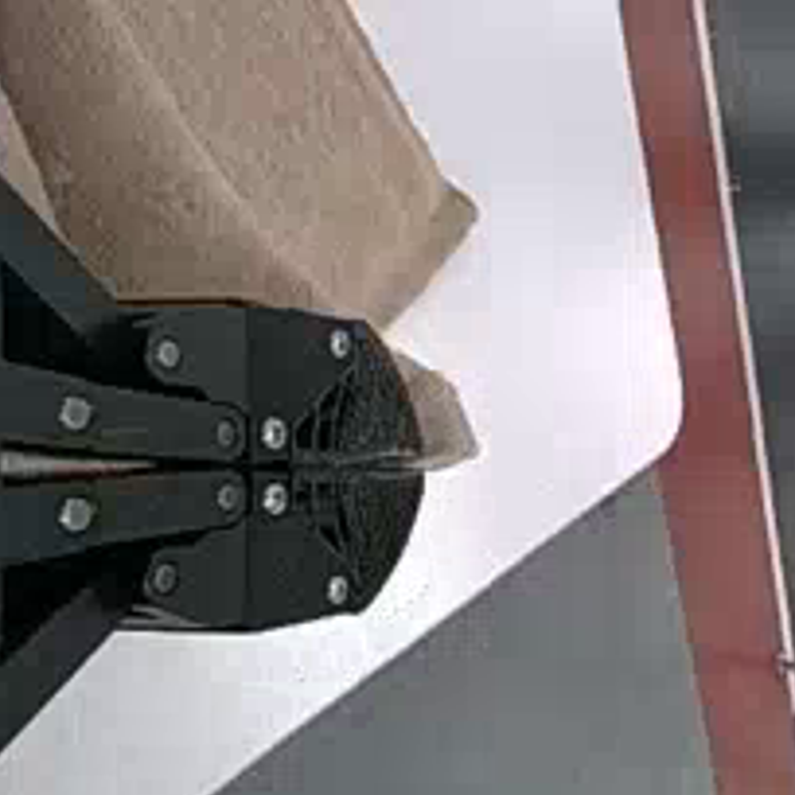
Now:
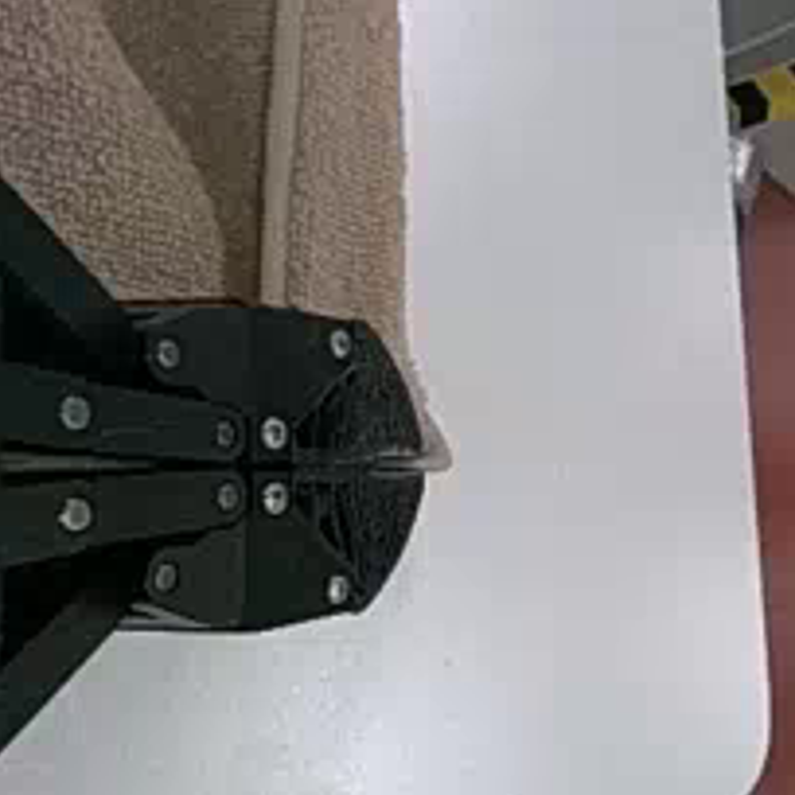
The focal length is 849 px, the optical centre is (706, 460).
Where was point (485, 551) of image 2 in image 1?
[482, 293]
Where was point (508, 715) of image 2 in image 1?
[516, 401]
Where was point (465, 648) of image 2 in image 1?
[484, 360]
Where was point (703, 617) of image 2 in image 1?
[629, 322]
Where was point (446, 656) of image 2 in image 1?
[474, 367]
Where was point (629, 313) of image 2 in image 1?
[545, 85]
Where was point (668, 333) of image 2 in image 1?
[575, 95]
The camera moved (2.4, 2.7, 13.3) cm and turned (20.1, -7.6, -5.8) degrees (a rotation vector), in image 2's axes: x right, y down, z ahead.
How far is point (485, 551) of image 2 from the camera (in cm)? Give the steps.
In image 1: (482, 293)
Lens distortion: small
Without the rotation = (482, 293) rotated by (-20.1, 7.6, 5.8) degrees = (604, 579)
Shift in x = 604 - 485 = 119 px
Pixels from centre = 604 - 706 = -102 px
Depth = (focal length × move right - pixels from centre × move ahead) / shift = (849 × 2.4 - (-102) × 13.3) / 119 = (2037.6 - (-1356.6)) / 119 = 3394.2 / 119 = 28.5 cm
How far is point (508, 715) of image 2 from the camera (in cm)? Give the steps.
In image 1: (516, 401)
Lens distortion: small
Without the rotation = (516, 401) rotated by (-20.1, 7.6, 5.8) degrees = (620, 690)
Shift in x = 620 - 508 = 112 px
Pixels from centre = 620 - 706 = -86 px
Depth = (focal length × move right - pixels from centre × move ahead) / shift = (849 × 2.4 - (-86) × 13.3) / 112 = (2037.6 - (-1143.8)) / 112 = 3181.4 / 112 = 28.4 cm
